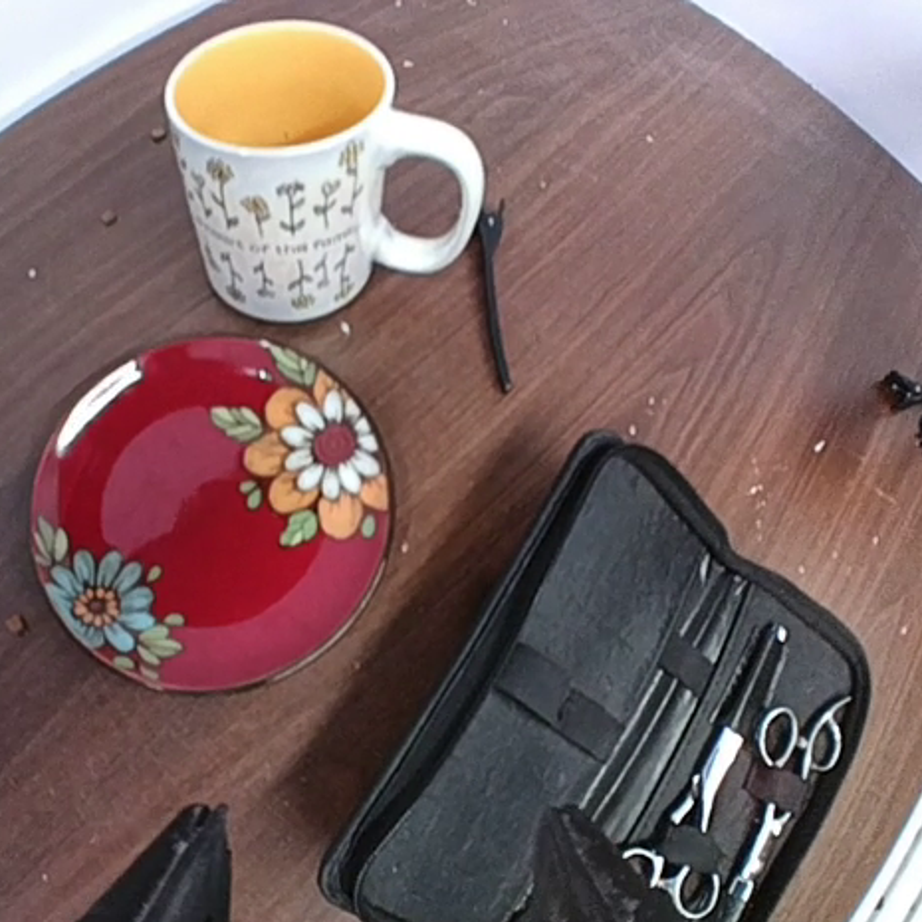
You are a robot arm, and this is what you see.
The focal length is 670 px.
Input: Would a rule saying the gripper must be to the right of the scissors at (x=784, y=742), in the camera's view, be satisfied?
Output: no
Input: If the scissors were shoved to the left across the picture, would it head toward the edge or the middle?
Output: the middle
